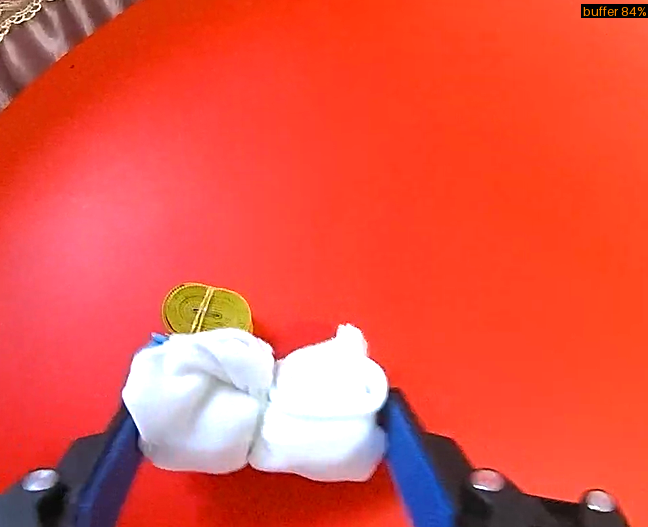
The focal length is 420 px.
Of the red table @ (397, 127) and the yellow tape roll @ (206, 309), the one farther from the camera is the red table.
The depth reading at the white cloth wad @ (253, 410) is 9.2 cm.
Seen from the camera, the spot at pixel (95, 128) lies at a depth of 17.8 cm.
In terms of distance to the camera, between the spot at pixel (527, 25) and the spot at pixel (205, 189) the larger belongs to the spot at pixel (527, 25).
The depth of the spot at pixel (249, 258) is 14.9 cm.
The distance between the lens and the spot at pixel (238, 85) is 18.7 cm.
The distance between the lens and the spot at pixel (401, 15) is 21.5 cm.
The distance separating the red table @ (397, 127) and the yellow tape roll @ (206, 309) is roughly 11.3 cm.
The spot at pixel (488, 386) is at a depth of 13.2 cm.
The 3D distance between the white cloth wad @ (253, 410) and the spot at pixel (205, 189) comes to 10.0 cm.
